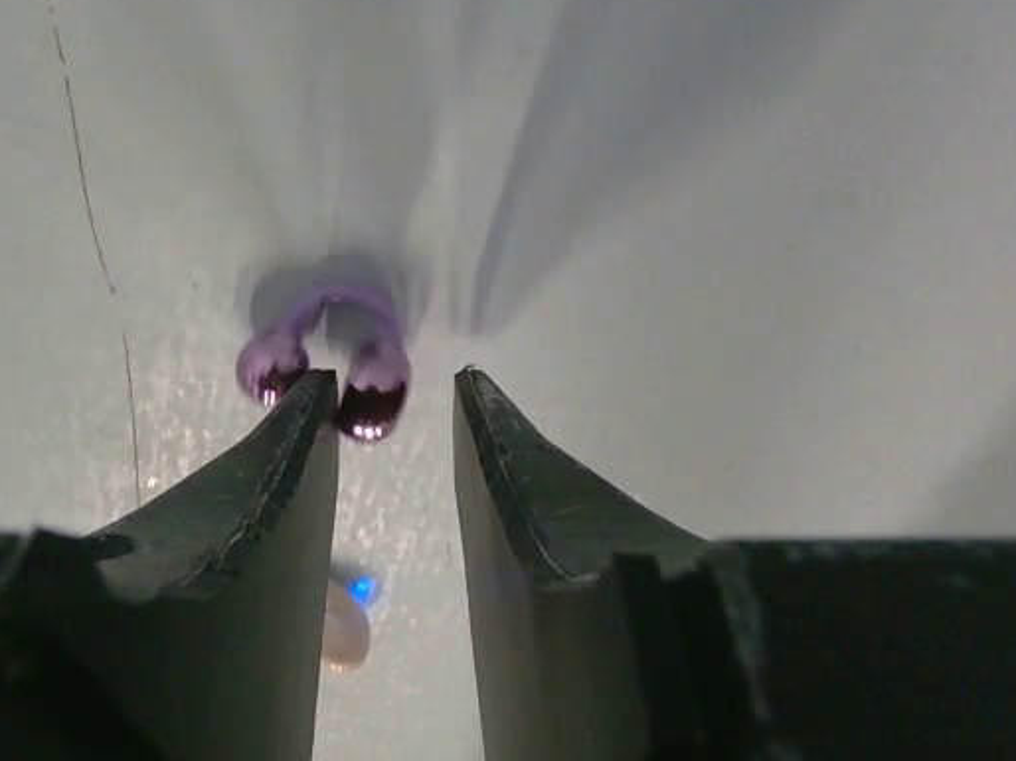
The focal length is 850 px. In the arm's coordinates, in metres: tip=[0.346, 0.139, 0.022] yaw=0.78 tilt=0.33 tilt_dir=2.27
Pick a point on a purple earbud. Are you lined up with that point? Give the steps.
Purple earbud: pixel (271, 364)
Going straight down, the gripper lands at: (395, 387)
Offset right in the image ~ -0.022 m
Offset up in the image ~ 0.001 m
Image right, in the arm's axes = (cos(yaw), sin(yaw)) = (cos(0.78), sin(0.78)) = (0.711, 0.703)
Image up, in the arm's axes = (-sin(yaw), cos(yaw)) = (-0.703, 0.711)
Move = offset right * image right + offset up * image up = -0.022 * (0.711, 0.703) + 0.001 * (-0.703, 0.711) = (-0.016, -0.015) m
New position = tip + move = (0.346, 0.139) + (-0.016, -0.015) = (0.330, 0.124) m
Length of the move = sqrt((-0.016)**2 + (-0.015)**2) = 0.022 m
Lined up (within 0.02 m)? 0.022 >= 0.02, so no
